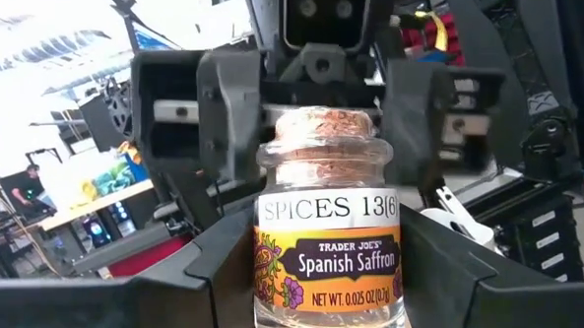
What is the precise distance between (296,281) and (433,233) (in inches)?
1.41

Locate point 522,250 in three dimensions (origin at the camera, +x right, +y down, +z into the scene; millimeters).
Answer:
(400, 151, 547)

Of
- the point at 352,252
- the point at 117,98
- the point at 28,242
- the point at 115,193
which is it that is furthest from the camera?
the point at 28,242

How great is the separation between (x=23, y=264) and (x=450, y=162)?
477.4 cm

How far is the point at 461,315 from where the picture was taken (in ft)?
0.206

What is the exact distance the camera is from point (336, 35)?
0.564ft

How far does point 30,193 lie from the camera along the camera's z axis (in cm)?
383.2

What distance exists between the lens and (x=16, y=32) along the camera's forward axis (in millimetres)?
3673

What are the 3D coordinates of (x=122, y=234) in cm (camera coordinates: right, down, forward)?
(-124.8, 52.2, 234.2)

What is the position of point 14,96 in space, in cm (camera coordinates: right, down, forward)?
(-363.8, -89.1, 415.0)

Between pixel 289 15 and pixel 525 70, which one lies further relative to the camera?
pixel 525 70

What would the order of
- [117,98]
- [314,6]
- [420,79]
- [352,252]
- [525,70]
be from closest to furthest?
[352,252] < [420,79] < [314,6] < [117,98] < [525,70]

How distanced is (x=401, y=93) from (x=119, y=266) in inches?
92.85

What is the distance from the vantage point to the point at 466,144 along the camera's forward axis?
6.64 inches

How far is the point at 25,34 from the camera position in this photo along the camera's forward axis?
3.725 m

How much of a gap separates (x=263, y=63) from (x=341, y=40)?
5.1 centimetres

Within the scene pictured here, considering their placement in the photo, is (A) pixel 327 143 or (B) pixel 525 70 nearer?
(A) pixel 327 143

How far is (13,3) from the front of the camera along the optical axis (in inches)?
134.70

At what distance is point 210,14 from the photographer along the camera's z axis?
385.1 centimetres

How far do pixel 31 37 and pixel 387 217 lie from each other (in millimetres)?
5084

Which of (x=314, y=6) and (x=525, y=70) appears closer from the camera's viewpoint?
(x=314, y=6)

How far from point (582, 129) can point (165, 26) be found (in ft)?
12.814

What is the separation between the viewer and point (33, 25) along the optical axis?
144.34 inches
